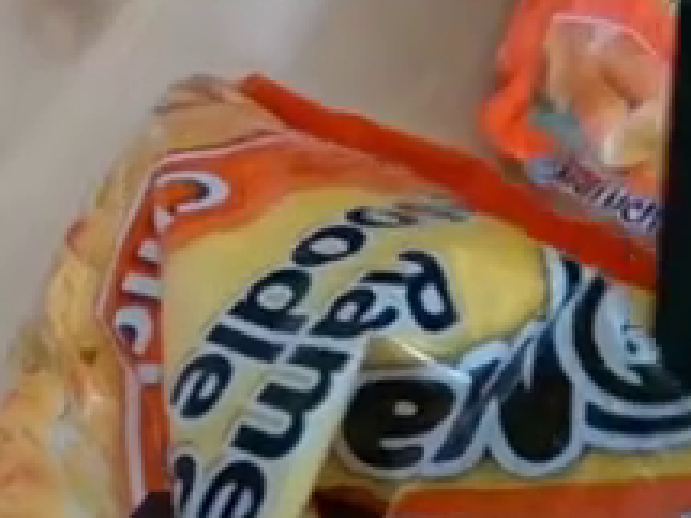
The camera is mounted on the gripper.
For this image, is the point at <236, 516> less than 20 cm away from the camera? yes
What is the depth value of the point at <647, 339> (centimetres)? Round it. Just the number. 11
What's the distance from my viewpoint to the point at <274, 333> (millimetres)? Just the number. 94
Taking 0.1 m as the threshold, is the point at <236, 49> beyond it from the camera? yes
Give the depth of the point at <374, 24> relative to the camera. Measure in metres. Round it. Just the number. 0.34
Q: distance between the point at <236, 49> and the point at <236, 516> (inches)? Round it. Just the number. 9
